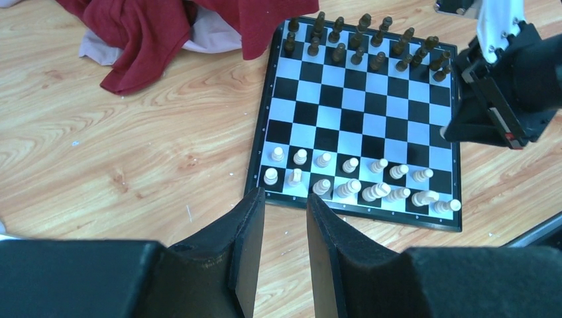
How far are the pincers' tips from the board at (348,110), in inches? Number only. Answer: 10.7
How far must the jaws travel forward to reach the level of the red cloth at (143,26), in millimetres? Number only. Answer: 249
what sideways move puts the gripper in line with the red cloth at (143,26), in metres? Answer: left by 0.171
